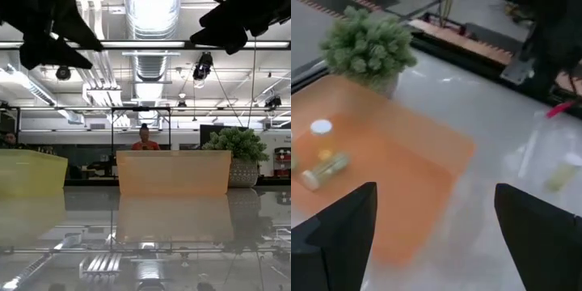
Q1. How big is the gap between the gripper tips and the orange bin located at (306, 154) (cm)? Leave out the unit.
A1. 30.7

